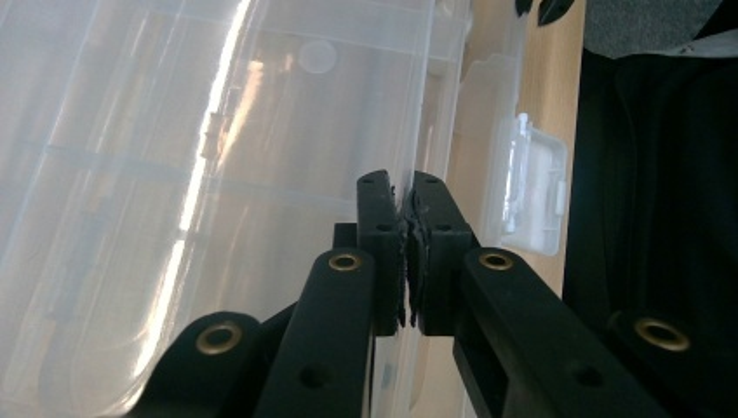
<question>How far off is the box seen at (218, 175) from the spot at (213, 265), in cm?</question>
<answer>Just about 4.6 centimetres.</answer>
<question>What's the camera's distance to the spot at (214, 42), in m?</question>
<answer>0.208 metres.</answer>
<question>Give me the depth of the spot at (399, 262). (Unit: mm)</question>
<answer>90 millimetres, roughly.</answer>
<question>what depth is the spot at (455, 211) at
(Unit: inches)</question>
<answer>The depth is 3.7 inches.</answer>
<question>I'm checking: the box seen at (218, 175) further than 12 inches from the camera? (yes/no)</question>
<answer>No.</answer>
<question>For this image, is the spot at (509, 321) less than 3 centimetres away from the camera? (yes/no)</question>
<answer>No.</answer>
